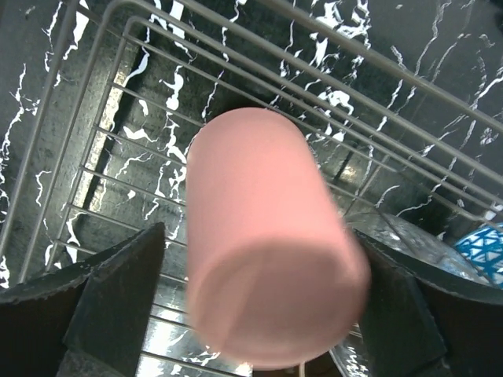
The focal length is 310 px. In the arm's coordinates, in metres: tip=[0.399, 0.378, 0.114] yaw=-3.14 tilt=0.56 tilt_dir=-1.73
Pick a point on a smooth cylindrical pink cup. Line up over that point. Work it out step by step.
Smooth cylindrical pink cup: pixel (267, 260)
Going straight down, the gripper lands at: (250, 231)
Error right in the image ~ 0.000 m
Error up in the image ~ 0.018 m (measured in the arm's xy plane; from this camera angle, the point appears below the landing spot)
Image right, in the arm's axes = (cos(yaw), sin(yaw)) = (cos(-3.14), sin(-3.14)) = (-1.000, -0.002)
Image up, in the arm's axes = (-sin(yaw), cos(yaw)) = (0.002, -1.000)
Move = error right * image right + error up * image up = 0.000 * (-1.000, -0.002) + 0.018 * (0.002, -1.000) = (0.000, -0.018) m
Goal = tip + move = (0.399, 0.378) + (0.000, -0.018) = (0.399, 0.360) m
Length of the move = sqrt(0.000**2 + (-0.018)**2) = 0.018 m
Lined up before moving (within 0.02 m)? 0.018 < 0.02, so yes
